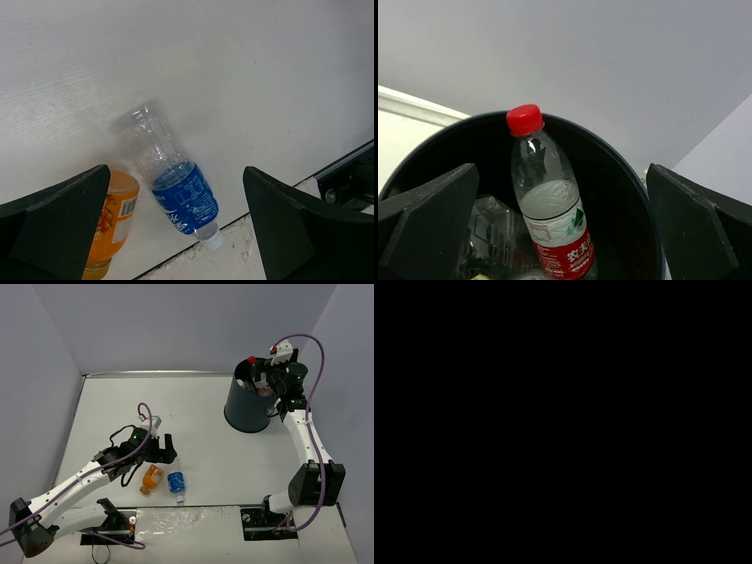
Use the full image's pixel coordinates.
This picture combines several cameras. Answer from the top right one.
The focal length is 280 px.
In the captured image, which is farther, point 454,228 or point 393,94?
point 393,94

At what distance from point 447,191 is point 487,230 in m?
0.178

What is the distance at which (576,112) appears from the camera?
0.539 m

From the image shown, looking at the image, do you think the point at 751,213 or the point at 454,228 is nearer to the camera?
the point at 751,213

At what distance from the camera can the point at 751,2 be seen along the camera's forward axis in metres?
0.352

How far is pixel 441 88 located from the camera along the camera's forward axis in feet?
1.771

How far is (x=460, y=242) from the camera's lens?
12.8 centimetres

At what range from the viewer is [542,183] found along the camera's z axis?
0.263 metres

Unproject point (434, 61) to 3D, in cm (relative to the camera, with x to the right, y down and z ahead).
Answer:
(-23.2, -13.9, 49.3)

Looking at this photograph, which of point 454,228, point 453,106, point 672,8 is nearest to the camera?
point 454,228

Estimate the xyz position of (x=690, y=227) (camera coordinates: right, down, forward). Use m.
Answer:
(0.043, 0.030, 0.097)

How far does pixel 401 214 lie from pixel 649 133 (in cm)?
51.8

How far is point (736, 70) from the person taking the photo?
425 mm

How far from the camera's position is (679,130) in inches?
21.13

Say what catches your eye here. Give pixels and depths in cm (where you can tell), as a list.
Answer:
- crumpled clear bottle (494, 235)
- red-labelled bottle (551, 218): 26.6 cm

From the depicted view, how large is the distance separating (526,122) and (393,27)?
35.8 cm

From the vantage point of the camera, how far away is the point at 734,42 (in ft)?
1.290

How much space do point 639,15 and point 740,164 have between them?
10.33 inches
